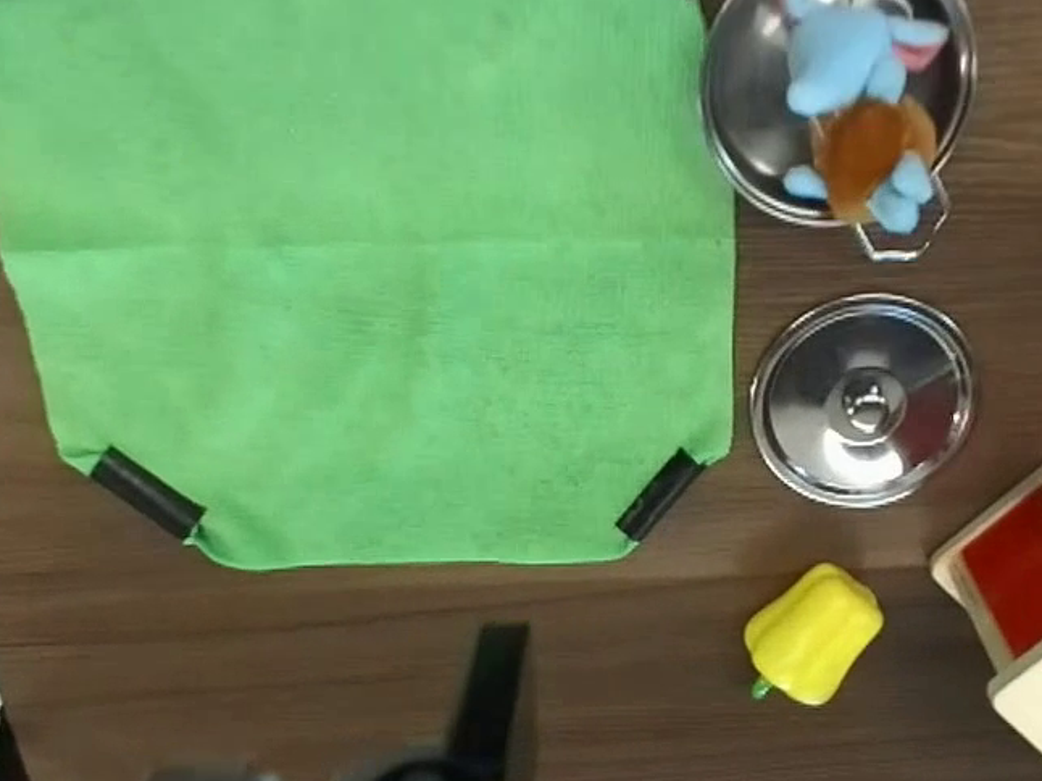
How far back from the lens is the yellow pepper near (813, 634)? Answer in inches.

20.6 inches

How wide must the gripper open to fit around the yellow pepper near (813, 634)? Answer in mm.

50 millimetres

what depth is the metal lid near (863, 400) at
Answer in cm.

50.8 centimetres

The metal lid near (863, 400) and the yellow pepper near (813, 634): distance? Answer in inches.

4.1 inches

